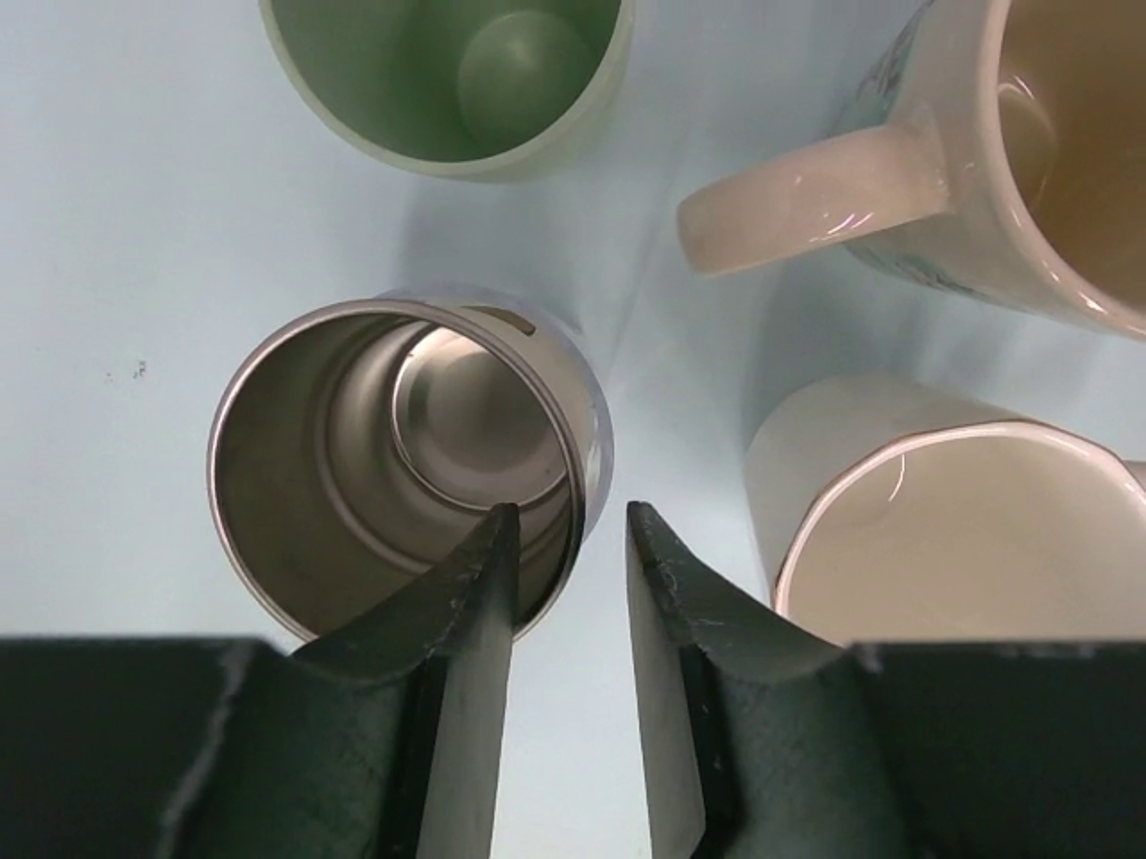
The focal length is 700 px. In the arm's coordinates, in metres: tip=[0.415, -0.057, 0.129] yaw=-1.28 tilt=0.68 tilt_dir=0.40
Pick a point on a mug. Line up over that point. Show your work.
Mug: pixel (980, 174)
Going straight down, the gripper lands at: (602, 422)
Offset right in the image: about 0.069 m
Offset up in the image: about 0.065 m
Image right, in the arm's axes = (cos(yaw), sin(yaw)) = (cos(-1.28), sin(-1.28)) = (0.287, -0.958)
Image up, in the arm's axes = (-sin(yaw), cos(yaw)) = (0.958, 0.287)
Move = offset right * image right + offset up * image up = 0.069 * (0.287, -0.958) + 0.065 * (0.958, 0.287) = (0.082, -0.047) m
Target = tip + move = (0.415, -0.057) + (0.082, -0.047) = (0.497, -0.104) m
Length of the move = sqrt(0.082^2 + (-0.047)^2) = 0.095 m
Lined up to begin with (within 0.02 m)? 0.095 >= 0.02, so no
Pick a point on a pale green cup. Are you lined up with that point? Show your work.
Pale green cup: pixel (487, 90)
Going straight down, the gripper lands at: (602, 422)
Offset right in the image: about -0.038 m
Offset up in the image: about 0.115 m
Image right, in the arm's axes = (cos(yaw), sin(yaw)) = (cos(-1.28), sin(-1.28)) = (0.287, -0.958)
Image up, in the arm's axes = (-sin(yaw), cos(yaw)) = (0.958, 0.287)
Move = offset right * image right + offset up * image up = -0.038 * (0.287, -0.958) + 0.115 * (0.958, 0.287) = (0.099, 0.069) m
Target = tip + move = (0.415, -0.057) + (0.099, 0.069) = (0.514, 0.012) m
Length of the move = sqrt(0.099^2 + 0.069^2) = 0.121 m
Lined up (within 0.02 m)? 0.121 >= 0.02, so no
